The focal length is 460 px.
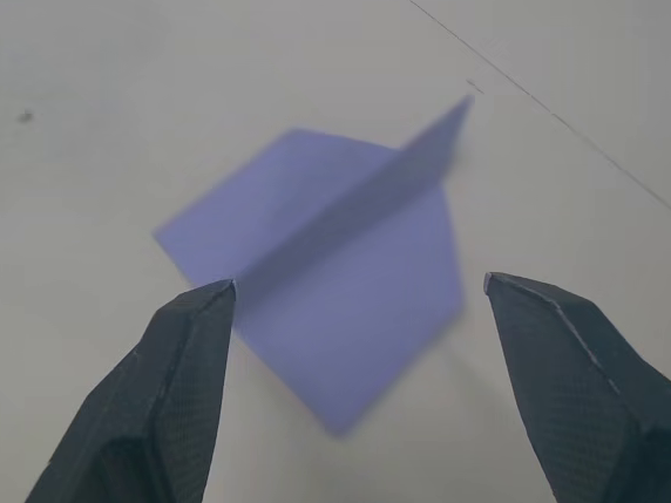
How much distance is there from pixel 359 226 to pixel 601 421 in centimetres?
13.2

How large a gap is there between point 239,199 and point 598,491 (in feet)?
0.527

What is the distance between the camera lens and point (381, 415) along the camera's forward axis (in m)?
0.158

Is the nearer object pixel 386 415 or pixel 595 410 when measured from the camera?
pixel 595 410

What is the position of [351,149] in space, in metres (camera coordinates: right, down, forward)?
(0.007, -0.047, 0.212)

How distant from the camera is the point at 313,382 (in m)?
0.156

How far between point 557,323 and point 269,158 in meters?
0.158

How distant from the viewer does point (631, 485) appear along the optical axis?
62 millimetres

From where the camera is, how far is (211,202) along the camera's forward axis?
19.4 centimetres

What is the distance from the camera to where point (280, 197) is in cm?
19.6

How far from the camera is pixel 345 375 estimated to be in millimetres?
159

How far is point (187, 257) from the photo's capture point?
7.11 inches

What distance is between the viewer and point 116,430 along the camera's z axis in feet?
0.190

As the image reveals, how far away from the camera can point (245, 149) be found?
211 millimetres

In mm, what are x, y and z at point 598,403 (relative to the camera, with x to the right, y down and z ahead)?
(37, 22, 66)

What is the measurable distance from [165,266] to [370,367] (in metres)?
0.088

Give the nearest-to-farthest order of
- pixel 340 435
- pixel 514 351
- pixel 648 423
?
pixel 648 423 < pixel 514 351 < pixel 340 435

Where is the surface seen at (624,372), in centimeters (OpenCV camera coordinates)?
(4.0, 1.7, 6.3)

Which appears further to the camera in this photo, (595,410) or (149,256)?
(149,256)

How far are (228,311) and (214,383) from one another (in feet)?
0.056

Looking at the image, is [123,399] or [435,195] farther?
[435,195]

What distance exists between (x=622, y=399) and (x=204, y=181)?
0.176m

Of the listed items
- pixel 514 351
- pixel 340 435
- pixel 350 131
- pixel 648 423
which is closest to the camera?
pixel 648 423
